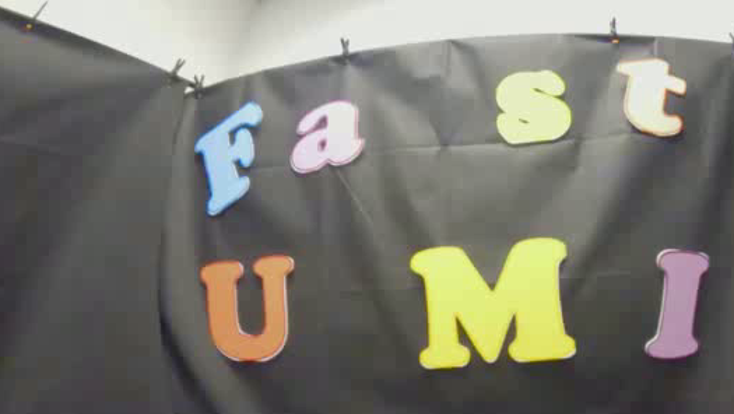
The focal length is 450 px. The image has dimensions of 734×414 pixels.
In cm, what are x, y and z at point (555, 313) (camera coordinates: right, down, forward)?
(41.4, 27.1, 90.8)

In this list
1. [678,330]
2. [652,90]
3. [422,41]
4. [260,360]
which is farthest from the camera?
[422,41]

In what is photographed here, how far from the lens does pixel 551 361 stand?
2.914 feet

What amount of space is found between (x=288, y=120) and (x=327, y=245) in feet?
1.51

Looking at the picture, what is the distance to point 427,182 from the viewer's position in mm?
1106

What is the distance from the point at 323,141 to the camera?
4.114 ft

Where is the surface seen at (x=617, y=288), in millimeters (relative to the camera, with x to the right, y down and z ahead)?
(556, 205, 881)

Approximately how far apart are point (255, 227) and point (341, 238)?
0.933ft

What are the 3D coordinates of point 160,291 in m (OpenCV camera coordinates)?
(-0.686, 0.251, 1.299)

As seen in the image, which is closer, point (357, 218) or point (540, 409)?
point (540, 409)

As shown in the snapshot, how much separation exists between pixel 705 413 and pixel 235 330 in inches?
50.16

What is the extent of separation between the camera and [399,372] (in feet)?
3.32

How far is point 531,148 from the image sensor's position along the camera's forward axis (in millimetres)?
1043

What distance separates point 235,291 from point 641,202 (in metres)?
1.10

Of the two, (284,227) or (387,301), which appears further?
(284,227)

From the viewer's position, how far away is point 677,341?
80.5 cm

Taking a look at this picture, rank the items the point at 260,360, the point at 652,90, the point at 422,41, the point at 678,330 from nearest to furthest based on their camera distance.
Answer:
the point at 678,330 → the point at 652,90 → the point at 260,360 → the point at 422,41

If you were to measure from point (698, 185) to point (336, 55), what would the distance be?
44.27 inches

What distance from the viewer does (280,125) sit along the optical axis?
1.33 m

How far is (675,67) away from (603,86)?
0.22 metres

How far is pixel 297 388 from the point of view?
1099 mm

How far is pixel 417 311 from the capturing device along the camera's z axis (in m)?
1.02

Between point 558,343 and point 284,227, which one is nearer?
point 558,343
